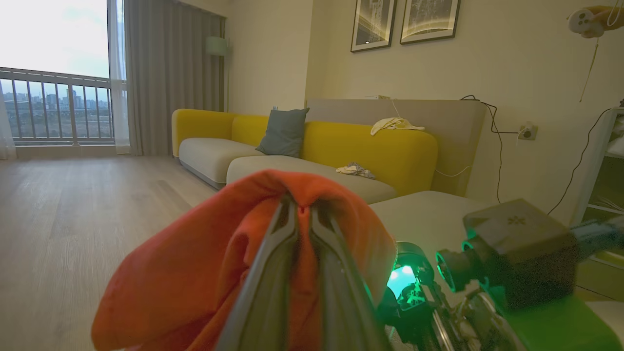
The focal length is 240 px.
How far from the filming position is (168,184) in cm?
206.0

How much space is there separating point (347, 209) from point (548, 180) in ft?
5.874

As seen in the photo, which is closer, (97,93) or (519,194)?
(519,194)

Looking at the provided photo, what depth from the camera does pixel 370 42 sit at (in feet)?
6.656

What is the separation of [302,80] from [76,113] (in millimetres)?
2599

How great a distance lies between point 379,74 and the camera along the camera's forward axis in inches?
80.09

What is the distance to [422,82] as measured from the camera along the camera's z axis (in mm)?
1775

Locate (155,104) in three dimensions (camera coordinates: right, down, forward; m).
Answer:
(-2.000, -0.826, 3.061)

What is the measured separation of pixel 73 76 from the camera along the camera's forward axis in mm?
2518

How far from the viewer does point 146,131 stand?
3.038m

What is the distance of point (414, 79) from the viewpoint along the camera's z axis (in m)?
1.817

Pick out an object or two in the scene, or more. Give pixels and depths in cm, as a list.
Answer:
- yellow sofa (370, 146): 156.3 cm

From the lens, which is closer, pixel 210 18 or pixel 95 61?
pixel 95 61

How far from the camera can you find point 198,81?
133.28 inches

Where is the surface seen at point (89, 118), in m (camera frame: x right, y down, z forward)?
(-2.577, -0.585, 2.700)

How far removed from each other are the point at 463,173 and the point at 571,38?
89.7 centimetres

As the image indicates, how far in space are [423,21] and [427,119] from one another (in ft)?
2.496

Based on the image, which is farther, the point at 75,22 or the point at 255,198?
the point at 75,22
